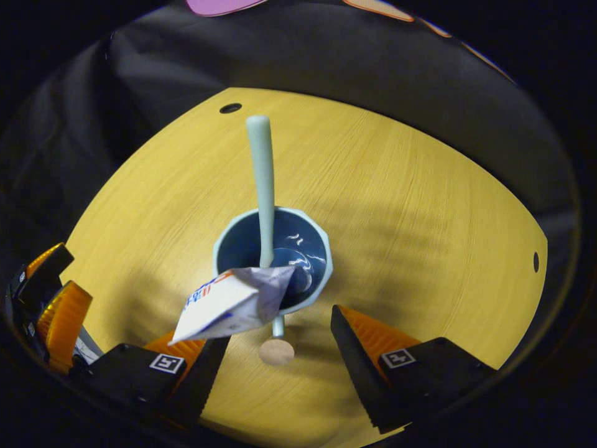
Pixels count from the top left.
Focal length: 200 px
1. Quick one: depth of the point at x=130, y=272? (in cm) A rough figure will do. Just the number.
22
2. Please estimate how far the table at x=410, y=205 lies from the point at x=325, y=219. (in cm) A rough figure will do. Just the number.
13
3. What's the distance between the point at x=166, y=175 and the point at x=242, y=200? (in cm) A rough figure will do. Just the number.
18
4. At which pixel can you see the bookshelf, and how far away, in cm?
No bookshelf visible
